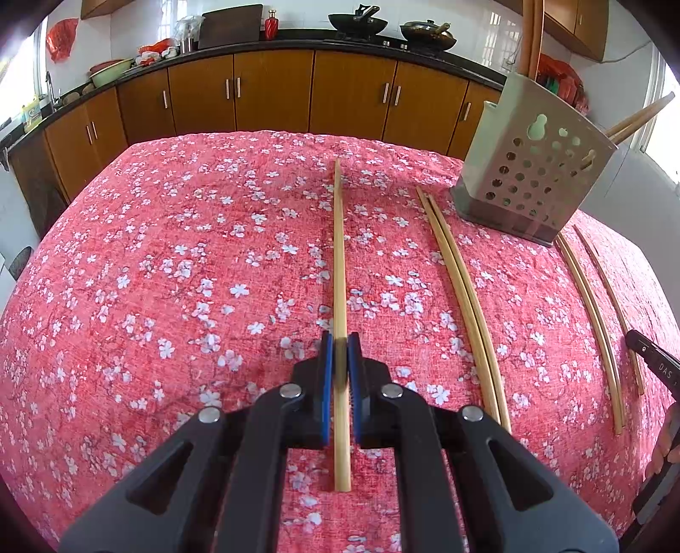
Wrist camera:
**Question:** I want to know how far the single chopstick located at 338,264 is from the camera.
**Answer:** Roughly 16.1 cm from the viewpoint.

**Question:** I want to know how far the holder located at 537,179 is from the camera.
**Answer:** Roughly 16.8 cm from the viewpoint.

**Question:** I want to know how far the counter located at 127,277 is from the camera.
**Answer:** Roughly 13.7 cm from the viewpoint.

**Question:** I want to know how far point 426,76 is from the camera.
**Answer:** Roughly 91.7 cm from the viewpoint.

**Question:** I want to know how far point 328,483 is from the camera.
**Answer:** Roughly 8.7 cm from the viewpoint.

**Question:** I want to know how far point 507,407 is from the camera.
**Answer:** Roughly 11.3 cm from the viewpoint.

